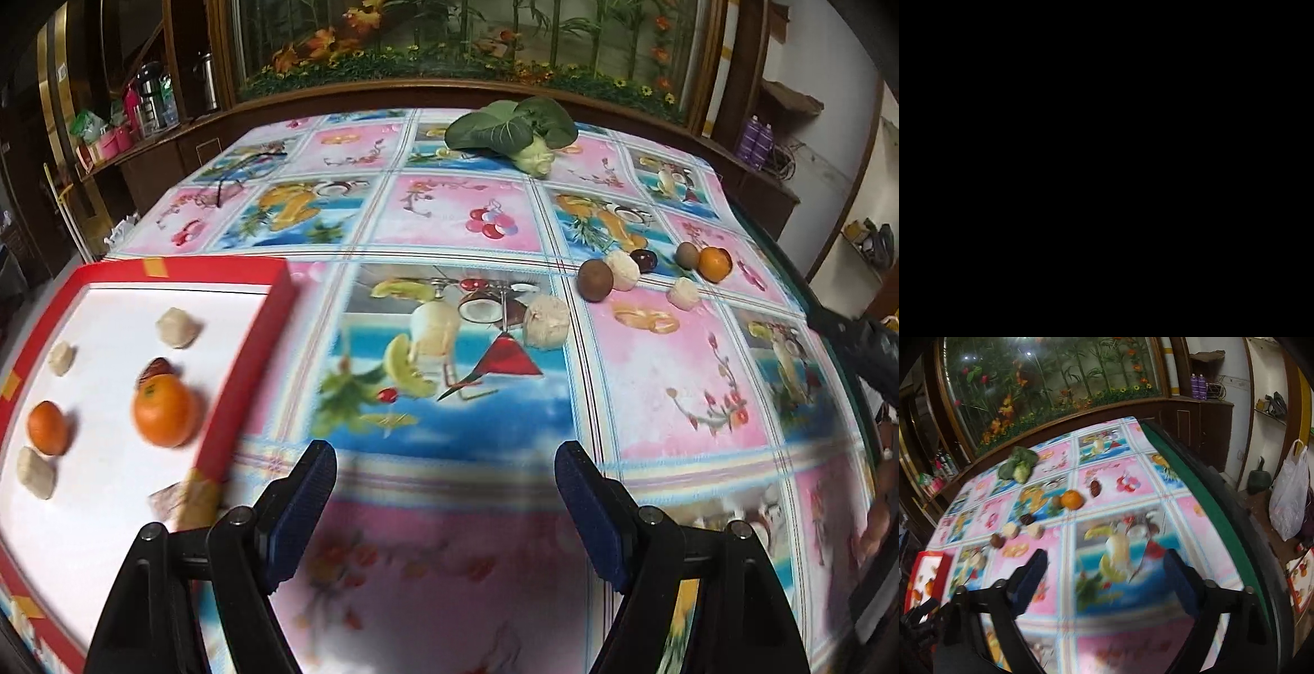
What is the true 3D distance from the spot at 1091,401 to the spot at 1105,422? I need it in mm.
~768 mm
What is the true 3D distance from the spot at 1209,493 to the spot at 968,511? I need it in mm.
~581 mm
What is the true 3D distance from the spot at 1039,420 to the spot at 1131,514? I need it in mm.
~1202 mm
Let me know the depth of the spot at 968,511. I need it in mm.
~348 mm
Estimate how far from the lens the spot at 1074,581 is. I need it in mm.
~157 mm
